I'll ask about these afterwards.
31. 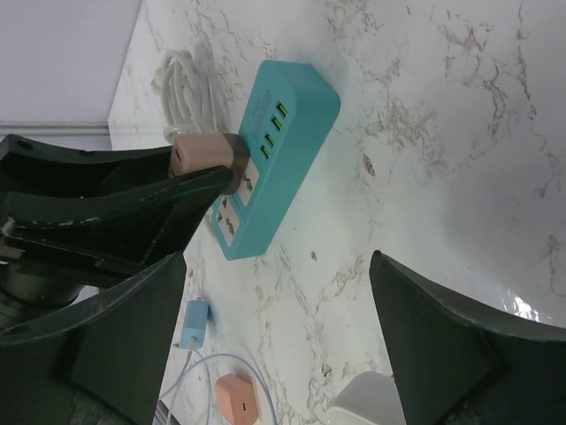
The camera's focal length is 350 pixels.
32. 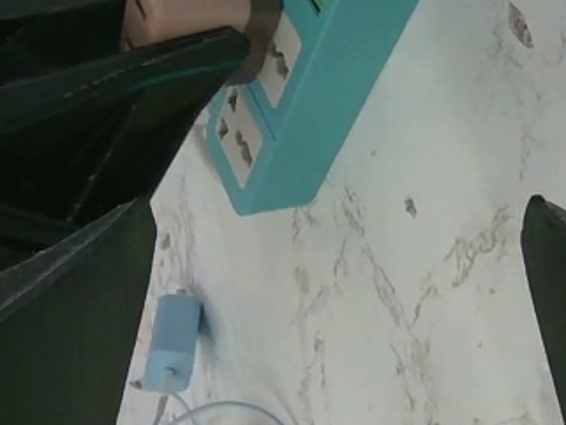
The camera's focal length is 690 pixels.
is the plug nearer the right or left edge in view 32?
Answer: left
